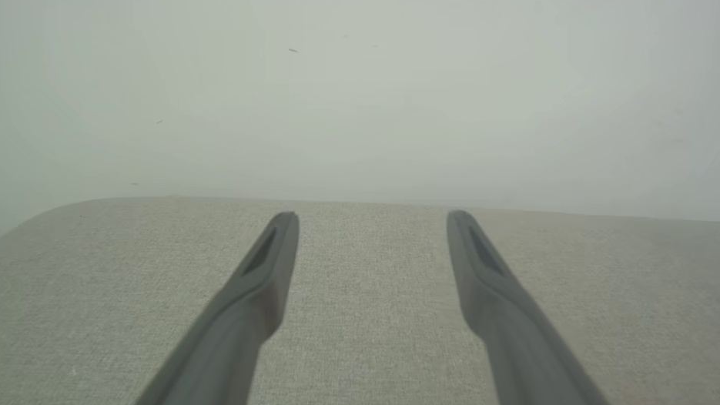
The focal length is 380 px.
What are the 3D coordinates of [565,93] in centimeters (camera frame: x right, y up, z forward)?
(32.3, 17.2, 56.8)

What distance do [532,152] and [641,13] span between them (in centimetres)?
25.3

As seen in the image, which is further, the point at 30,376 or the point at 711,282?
the point at 711,282

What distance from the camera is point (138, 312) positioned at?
296mm

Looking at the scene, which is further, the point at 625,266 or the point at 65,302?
the point at 625,266

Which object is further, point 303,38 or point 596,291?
point 303,38

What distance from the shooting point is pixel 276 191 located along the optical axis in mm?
651

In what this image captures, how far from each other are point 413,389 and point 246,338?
0.658 ft

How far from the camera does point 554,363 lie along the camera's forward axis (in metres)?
0.06

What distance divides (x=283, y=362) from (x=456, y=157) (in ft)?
1.50

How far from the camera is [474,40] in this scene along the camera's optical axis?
1.761 feet

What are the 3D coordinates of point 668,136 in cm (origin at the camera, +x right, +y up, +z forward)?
(52.1, 11.2, 59.3)

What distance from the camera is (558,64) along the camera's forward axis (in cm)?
54.8

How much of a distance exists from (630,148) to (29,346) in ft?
2.59

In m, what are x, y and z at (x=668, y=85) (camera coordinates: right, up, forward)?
(0.493, 0.187, 0.557)

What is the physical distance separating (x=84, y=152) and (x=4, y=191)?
179 mm

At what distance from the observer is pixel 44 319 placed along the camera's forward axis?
0.950ft

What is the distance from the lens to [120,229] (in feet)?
1.35

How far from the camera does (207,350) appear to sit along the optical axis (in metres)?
0.07

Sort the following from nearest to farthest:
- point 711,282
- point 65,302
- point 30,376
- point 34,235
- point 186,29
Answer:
point 30,376 < point 65,302 < point 711,282 < point 34,235 < point 186,29

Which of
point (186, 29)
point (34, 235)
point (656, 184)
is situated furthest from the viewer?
point (656, 184)

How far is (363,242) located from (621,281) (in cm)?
25.2

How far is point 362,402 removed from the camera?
9.23 inches
